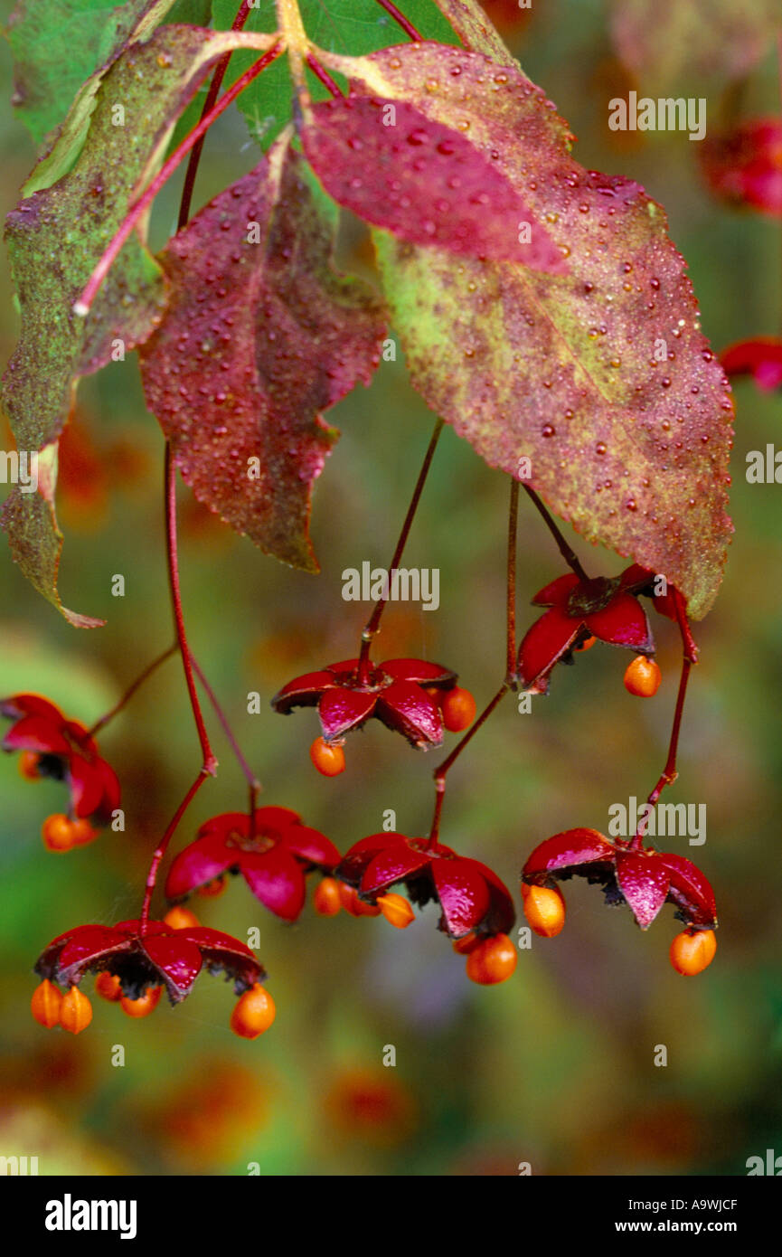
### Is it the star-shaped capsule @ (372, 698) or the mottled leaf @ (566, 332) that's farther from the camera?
The star-shaped capsule is further away.

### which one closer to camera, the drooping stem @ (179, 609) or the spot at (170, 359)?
Pretty sure it's the spot at (170, 359).

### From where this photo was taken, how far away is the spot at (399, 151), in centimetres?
Close to 14.8 cm.

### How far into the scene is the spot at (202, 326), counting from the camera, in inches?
It's 6.0 in away.

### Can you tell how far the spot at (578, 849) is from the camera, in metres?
Estimated at 0.190 m.

